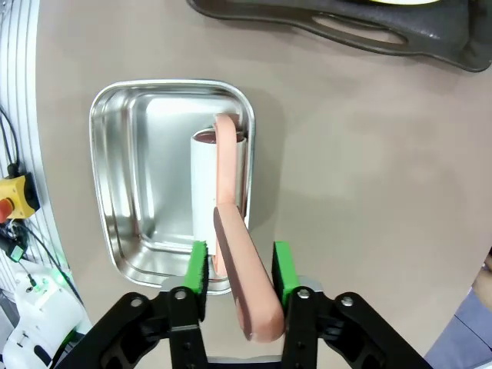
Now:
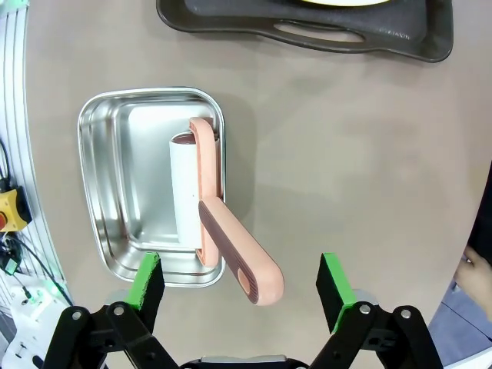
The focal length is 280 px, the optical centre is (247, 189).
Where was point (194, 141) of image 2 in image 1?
[215, 141]
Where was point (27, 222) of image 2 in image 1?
[35, 210]
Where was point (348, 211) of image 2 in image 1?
[375, 222]
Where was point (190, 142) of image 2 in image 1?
[212, 141]
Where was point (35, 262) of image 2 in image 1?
[42, 250]
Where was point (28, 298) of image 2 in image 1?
[32, 286]
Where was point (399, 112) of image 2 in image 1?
[435, 121]
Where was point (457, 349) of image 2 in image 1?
[458, 359]
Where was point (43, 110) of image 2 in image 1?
[54, 96]
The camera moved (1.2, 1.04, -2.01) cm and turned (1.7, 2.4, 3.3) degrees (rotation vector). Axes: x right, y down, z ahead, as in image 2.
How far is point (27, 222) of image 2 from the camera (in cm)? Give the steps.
In image 1: (35, 210)
Lens distortion: too large to triangulate
Depth ≈ 44.0 cm
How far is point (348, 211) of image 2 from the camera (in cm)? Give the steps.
In image 1: (375, 222)
Lens distortion: too large to triangulate
Depth ≈ 29.4 cm
